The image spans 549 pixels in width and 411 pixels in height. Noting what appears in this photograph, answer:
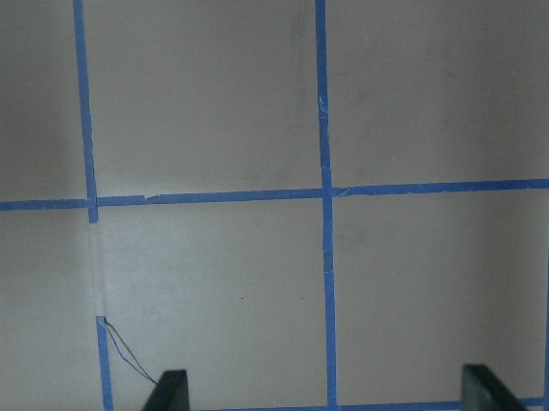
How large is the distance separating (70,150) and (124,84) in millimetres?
89

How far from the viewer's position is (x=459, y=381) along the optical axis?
1.584 feet

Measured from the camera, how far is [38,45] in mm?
467

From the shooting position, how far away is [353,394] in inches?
19.21

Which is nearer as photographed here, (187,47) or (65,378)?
(187,47)

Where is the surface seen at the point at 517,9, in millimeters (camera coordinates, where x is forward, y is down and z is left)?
(449, -198, -245)

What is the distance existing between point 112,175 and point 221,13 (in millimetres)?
200

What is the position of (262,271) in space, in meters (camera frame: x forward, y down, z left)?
(0.480, 0.070, 0.012)

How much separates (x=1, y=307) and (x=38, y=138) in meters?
0.187

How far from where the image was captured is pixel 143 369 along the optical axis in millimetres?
493

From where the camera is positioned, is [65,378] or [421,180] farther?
[65,378]

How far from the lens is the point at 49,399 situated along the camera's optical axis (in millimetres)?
499

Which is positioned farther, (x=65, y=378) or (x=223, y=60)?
(x=65, y=378)

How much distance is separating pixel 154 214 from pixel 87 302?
121 mm

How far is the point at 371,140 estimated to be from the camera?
46.5 cm

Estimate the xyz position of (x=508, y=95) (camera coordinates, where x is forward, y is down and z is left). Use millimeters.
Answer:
(456, -113, -240)

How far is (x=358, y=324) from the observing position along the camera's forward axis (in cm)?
48.1

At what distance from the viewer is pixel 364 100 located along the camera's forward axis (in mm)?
461

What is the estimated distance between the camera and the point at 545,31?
0.450 m

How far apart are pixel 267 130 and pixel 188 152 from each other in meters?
0.086

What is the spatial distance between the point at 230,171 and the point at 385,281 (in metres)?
0.202
